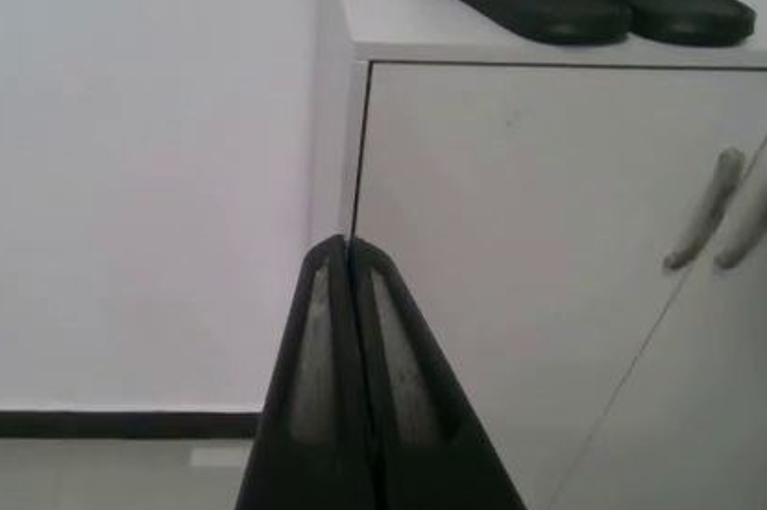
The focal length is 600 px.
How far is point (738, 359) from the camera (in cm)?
49.4
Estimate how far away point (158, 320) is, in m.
0.802
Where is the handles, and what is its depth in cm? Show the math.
Location: (703, 211)
Edge pixels: (677, 269), (738, 153)
Apparent size = √((738 − 677)² + (269 − 153)²) = 131 px
Actual size ≈ 8.6 cm
Distance = focal length × actual size ÷ apparent size = 600 × 8.6 ÷ 131 = 39.4 cm
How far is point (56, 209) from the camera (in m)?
0.690
